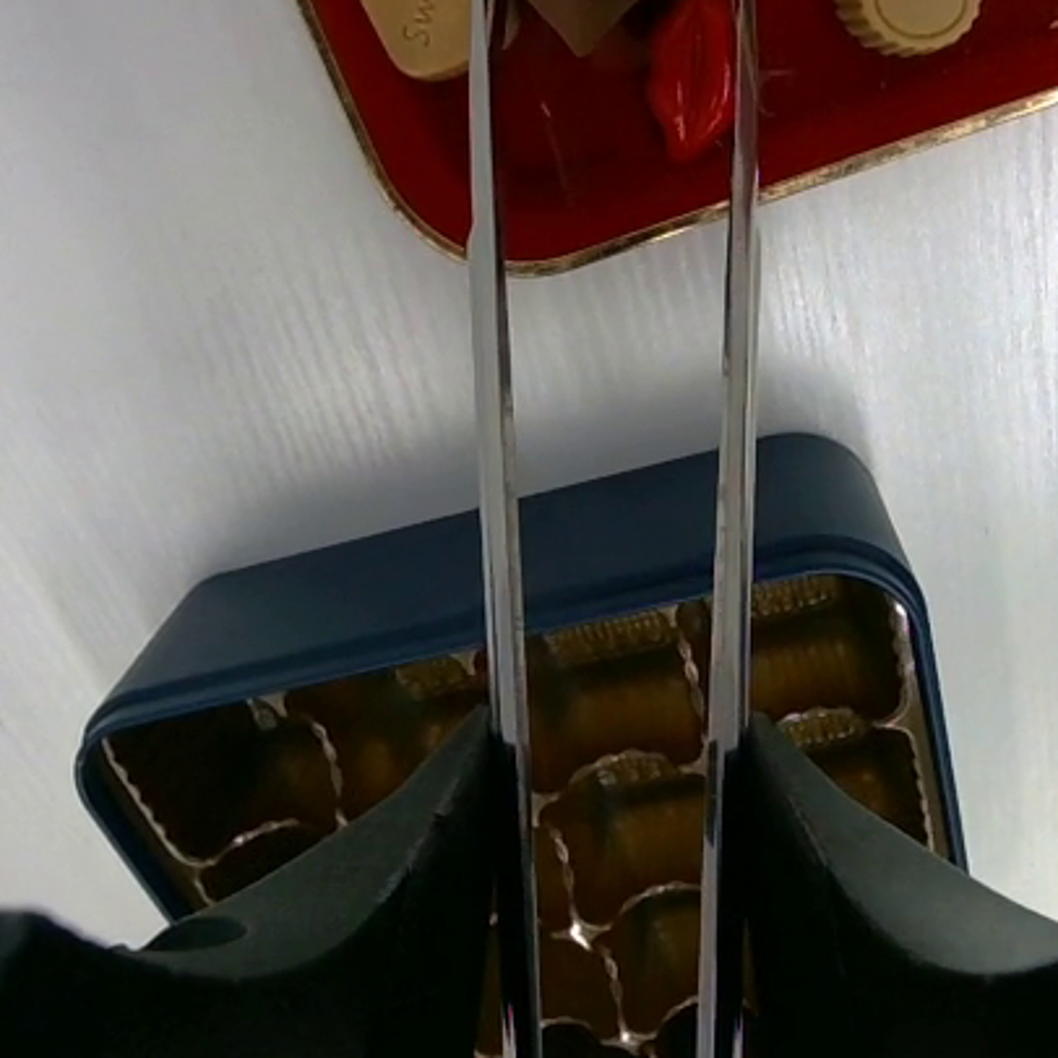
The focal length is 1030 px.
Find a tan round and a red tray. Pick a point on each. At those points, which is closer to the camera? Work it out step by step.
Tan round: at (895, 14), depth ≈ 17.6 cm
Red tray: at (595, 186), depth ≈ 20.3 cm
Compare the depths: 17.6 < 20.3
Answer: tan round
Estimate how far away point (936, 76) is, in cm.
19.1
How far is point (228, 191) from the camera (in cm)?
21.0
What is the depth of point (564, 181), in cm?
20.5
